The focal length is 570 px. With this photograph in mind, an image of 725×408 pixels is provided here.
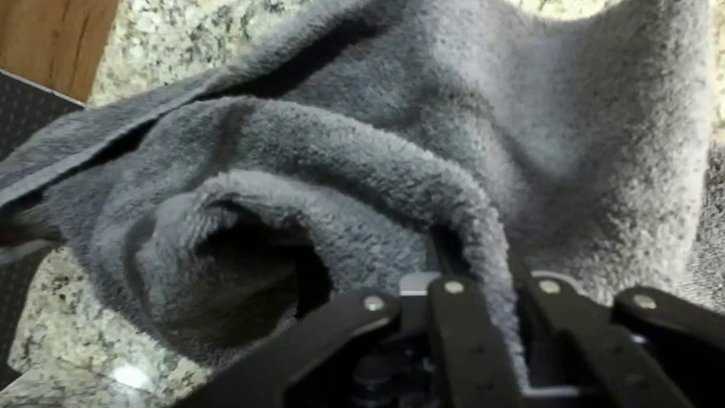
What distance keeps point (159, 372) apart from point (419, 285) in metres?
0.290

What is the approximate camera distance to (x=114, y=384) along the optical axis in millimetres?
365

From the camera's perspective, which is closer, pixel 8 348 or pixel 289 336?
pixel 289 336

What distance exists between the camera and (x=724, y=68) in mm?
323

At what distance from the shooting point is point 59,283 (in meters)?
0.360

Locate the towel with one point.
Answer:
(583, 109)

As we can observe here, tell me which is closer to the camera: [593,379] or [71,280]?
[593,379]

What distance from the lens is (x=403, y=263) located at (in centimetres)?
15.4

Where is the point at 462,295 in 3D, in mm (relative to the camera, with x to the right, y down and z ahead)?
(21, 19, 118)

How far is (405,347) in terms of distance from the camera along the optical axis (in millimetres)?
112

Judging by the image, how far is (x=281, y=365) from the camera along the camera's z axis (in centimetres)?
10.1

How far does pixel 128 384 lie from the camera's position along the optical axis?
1.210 ft

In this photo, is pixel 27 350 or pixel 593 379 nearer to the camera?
pixel 593 379

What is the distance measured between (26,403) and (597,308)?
12.68 inches

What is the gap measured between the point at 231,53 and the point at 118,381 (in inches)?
8.65

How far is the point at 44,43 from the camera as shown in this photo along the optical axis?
3.890 feet

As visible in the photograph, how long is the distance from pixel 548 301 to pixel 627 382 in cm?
3.5

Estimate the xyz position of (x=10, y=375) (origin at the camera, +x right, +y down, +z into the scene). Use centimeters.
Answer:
(-78.6, 38.4, 128.5)
